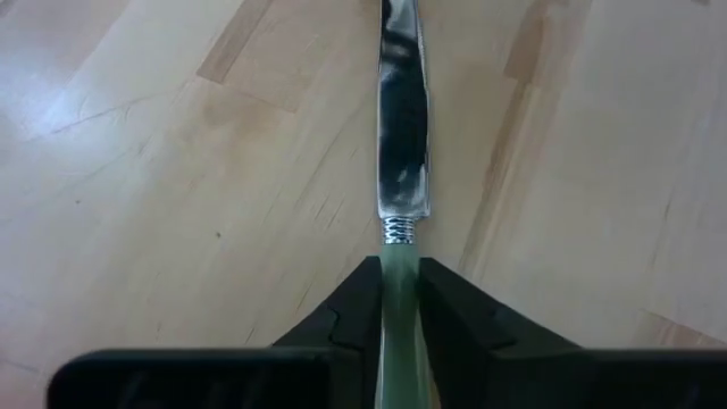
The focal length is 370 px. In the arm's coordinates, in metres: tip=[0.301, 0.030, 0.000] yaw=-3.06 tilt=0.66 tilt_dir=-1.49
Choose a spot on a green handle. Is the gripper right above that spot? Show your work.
Green handle: at (399, 283)
Where the gripper would land: (400, 272)
Offset right in the image ≈ 0.000 m
Offset up in the image ≈ -0.003 m
Image right, in the arm's axes = (cos(yaw), sin(yaw)) = (cos(-3.06), sin(-3.06)) = (-0.997, -0.082)
Image up, in the arm's axes = (-sin(yaw), cos(yaw)) = (0.082, -0.997)
Move = offset right · image right + offset up · image up = 0.000 · (-0.997, -0.082) + (-0.003) · (0.082, -0.997) = (0.000, 0.003) m
Goal = tip + move = (0.301, 0.030) + (0.000, 0.003) = (0.301, 0.033) m
Distance to move = √(0.000² + 0.003²) = 0.003 m
Lined up (within 0.02 m)? 0.003 < 0.02, so yes
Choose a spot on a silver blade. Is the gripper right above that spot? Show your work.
Silver blade: at (404, 170)
Where the gripper would land: (400, 272)
Offset right in the image ≈ 0.003 m
Offset up in the image ≈ 0.032 m
Image right, in the arm's axes = (cos(yaw), sin(yaw)) = (cos(-3.06), sin(-3.06)) = (-0.997, -0.082)
Image up, in the arm's axes = (-sin(yaw), cos(yaw)) = (0.082, -0.997)
Move = offset right · image right + offset up · image up = 0.003 · (-0.997, -0.082) + 0.032 · (0.082, -0.997) = (0.000, -0.032) m
Goal = tip + move = (0.301, 0.030) + (0.000, -0.032) = (0.301, -0.002) m
Distance to move = √(0.000² + (-0.032)²) = 0.032 m
Lined up (within 0.02 m)? 0.032 ≥ 0.02, so no
